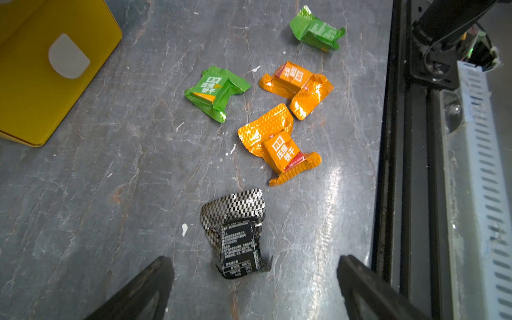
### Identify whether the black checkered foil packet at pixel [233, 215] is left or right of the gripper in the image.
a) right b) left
b

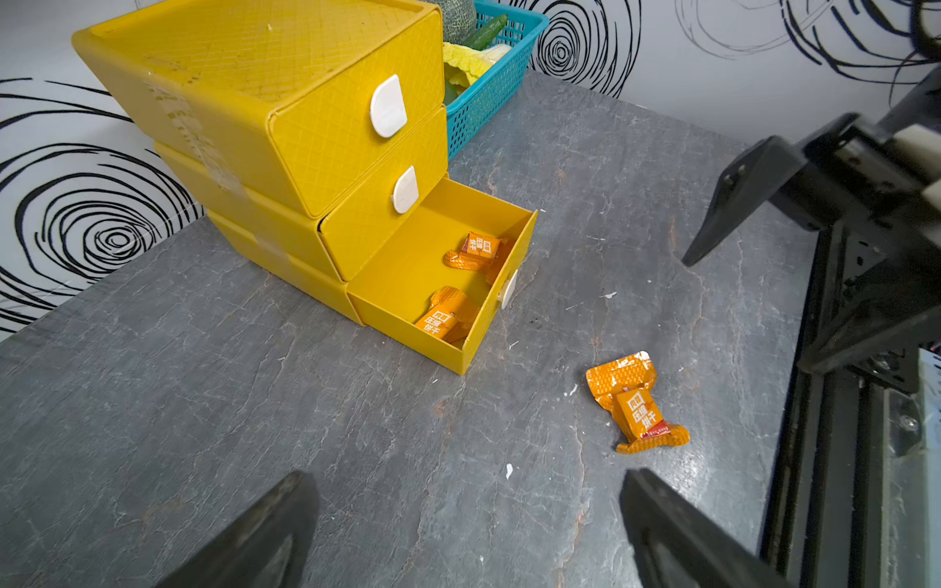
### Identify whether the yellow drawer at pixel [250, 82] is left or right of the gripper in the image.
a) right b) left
b

